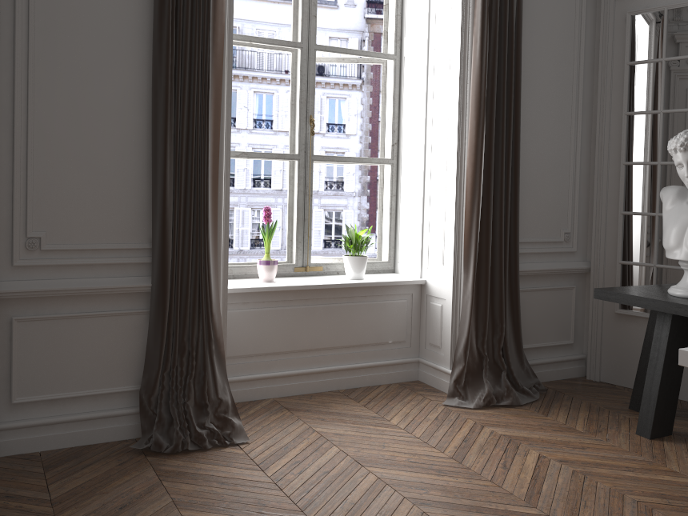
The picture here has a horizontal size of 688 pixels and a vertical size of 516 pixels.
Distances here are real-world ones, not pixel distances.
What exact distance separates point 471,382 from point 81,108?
8.95ft

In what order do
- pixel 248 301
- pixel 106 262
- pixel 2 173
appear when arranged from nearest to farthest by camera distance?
pixel 2 173
pixel 106 262
pixel 248 301

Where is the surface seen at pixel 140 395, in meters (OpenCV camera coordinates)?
(-1.01, 0.68, 3.57)

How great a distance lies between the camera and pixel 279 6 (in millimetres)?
7428

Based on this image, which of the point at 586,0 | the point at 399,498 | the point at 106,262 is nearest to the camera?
the point at 399,498

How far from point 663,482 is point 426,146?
96.3 inches

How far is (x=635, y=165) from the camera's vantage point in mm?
4666

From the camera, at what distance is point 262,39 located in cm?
444

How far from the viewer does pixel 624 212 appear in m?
4.73

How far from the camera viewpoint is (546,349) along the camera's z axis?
16.1ft

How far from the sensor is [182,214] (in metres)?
3.59

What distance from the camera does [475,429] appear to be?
391 centimetres

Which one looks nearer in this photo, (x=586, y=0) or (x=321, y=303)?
(x=321, y=303)

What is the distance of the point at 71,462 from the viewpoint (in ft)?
10.9

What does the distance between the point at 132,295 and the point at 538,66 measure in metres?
2.98

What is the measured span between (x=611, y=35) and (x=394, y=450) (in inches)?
123

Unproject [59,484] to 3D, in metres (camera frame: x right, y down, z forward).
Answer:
(-1.21, 0.96, 3.08)

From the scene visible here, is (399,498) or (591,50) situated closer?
(399,498)

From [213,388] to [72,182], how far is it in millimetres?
1240

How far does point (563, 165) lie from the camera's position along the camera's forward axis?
4.84 metres

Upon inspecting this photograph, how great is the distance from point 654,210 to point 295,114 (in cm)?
245

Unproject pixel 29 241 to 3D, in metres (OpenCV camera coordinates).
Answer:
(-1.48, -0.08, 3.33)

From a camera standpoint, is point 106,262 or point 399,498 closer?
point 399,498
